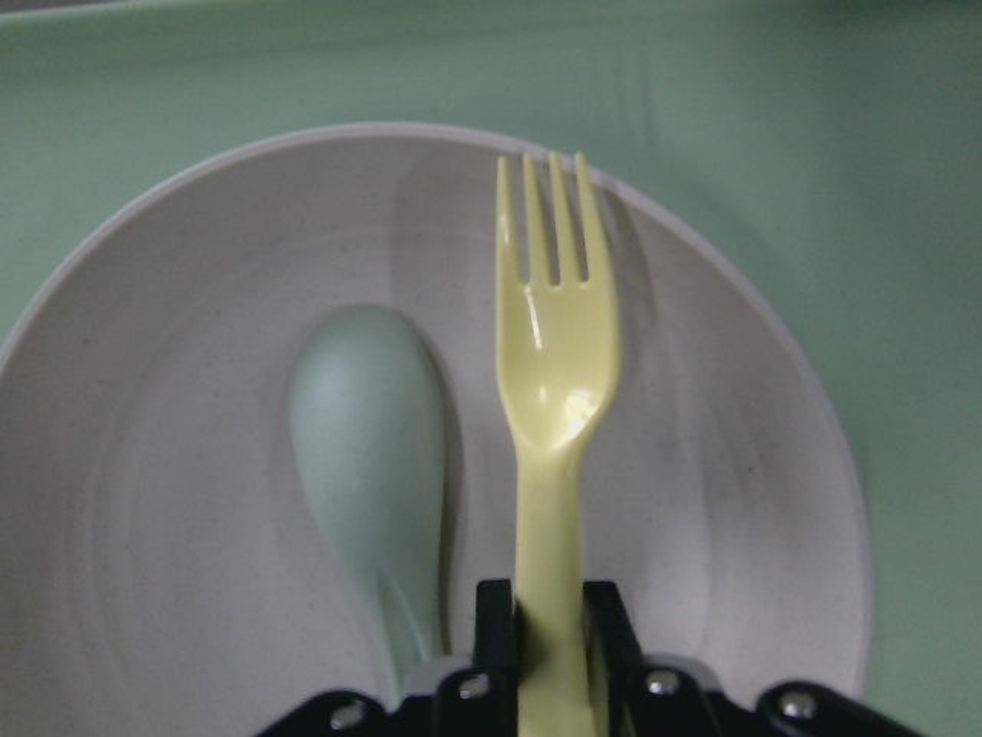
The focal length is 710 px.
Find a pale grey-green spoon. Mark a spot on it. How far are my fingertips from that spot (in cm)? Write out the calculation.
Where the fingertips would meet: at (547, 627), depth: about 16.0 cm
Pale grey-green spoon: at (369, 439), depth: about 15.8 cm
Ahead = object depth - fingertip depth = 15.8 - 16.0 = -0.2 cm
Right of the fingertips: about -4.0 cm
Down from the fingertips: about -4.2 cm
Distance = sqrt(ahead^2 + right^2 + down^2) = sqrt((-0.2)^2 + (-4.0)^2 + (-4.2)^2) = 5.8 cm
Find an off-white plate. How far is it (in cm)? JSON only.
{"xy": [169, 522], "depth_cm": 17.6}
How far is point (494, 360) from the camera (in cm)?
16.6
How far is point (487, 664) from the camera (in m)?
0.12
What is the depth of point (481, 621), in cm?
13.9
